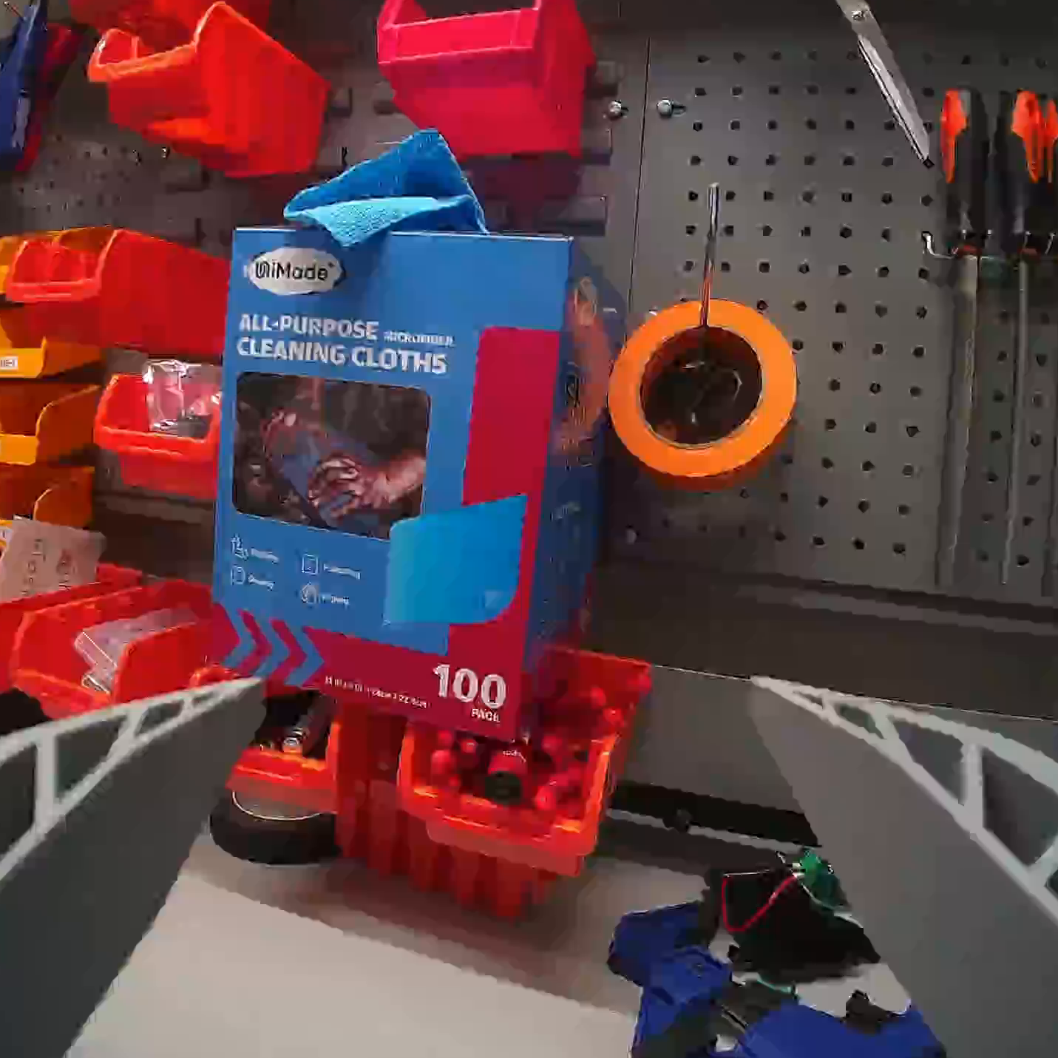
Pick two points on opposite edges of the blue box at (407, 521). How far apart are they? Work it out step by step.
True size ≈ 23.2 cm
Edges: (392, 710), (432, 234)
Apparent size = √((432 − 392)² + (710 − 234)²) = 478 px
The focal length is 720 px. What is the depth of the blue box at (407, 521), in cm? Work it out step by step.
Distance from the camera = focal length × true size ÷ apparent size = 720 × 23.2 ÷ 478 = 34.9 cm
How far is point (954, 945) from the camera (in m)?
0.062
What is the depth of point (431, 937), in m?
0.407
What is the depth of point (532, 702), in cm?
35.9
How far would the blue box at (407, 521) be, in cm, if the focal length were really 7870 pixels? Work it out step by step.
Distance from the camera = focal length × true size ÷ apparent size = 7870 × 23.2 ÷ 478 = 382.0 cm
